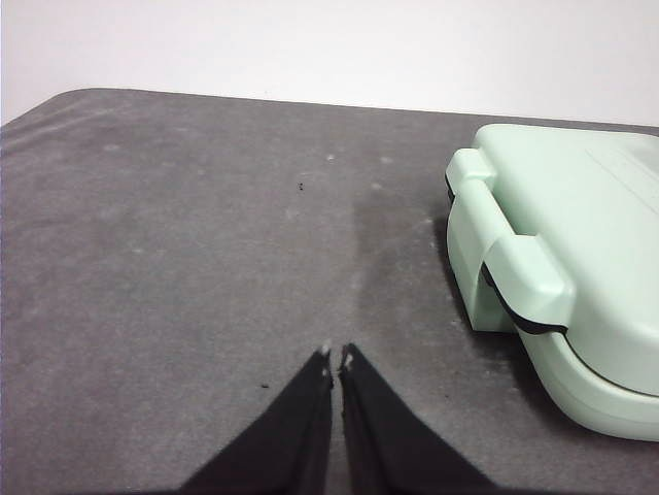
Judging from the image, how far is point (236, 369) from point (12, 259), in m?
0.200

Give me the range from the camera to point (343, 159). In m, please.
0.528

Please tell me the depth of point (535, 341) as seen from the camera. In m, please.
0.245

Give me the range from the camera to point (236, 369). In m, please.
0.267

